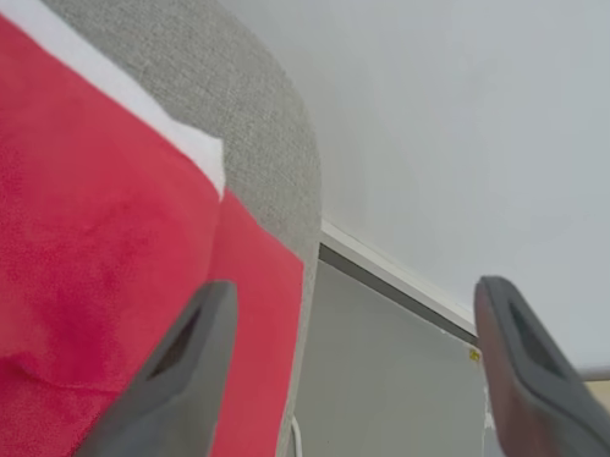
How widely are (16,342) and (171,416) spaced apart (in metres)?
0.09

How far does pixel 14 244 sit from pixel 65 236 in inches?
0.56

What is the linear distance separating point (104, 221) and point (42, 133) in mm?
30

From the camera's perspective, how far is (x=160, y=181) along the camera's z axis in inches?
8.10

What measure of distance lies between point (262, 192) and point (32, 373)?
0.456 ft

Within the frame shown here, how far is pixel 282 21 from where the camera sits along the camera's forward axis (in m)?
0.45

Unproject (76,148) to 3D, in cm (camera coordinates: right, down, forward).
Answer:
(-6.7, -2.3, 18.9)

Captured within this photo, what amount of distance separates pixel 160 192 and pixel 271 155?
0.305 feet

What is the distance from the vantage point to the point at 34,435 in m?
0.15

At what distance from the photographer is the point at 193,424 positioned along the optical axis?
88 mm

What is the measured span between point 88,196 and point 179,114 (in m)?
0.08

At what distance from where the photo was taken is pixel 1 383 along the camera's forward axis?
0.15 m

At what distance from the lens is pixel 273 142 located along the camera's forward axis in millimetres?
294

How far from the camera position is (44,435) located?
0.15 m

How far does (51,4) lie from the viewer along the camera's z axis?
22.5 centimetres

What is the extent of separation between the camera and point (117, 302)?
0.583ft

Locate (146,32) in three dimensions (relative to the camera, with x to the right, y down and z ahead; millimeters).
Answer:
(-63, -79, 257)

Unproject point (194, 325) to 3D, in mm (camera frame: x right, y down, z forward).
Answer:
(-18, 16, 101)
